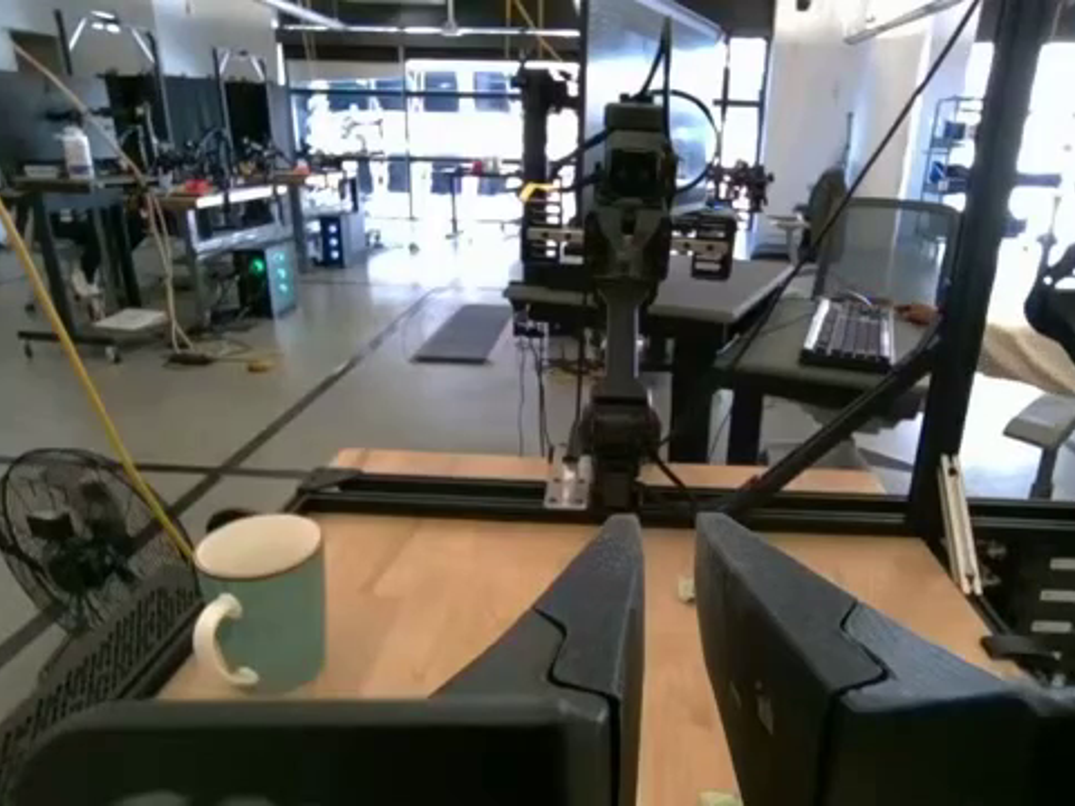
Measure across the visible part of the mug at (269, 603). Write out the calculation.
Real span ≈ 8.3 cm
Edges: (209, 603), (323, 603)
Span in pixels = 323 − 209 = 114 px
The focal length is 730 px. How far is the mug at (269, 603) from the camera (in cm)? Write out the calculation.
Depth = focal length × real span ÷ span in pixels = 730 × 8.3 ÷ 114 = 53.1 cm
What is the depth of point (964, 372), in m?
0.757
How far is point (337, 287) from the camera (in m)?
5.487
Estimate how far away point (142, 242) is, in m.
4.599
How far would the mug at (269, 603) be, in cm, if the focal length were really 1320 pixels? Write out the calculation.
Depth = focal length × real span ÷ span in pixels = 1320 × 8.3 ÷ 114 = 96.1 cm
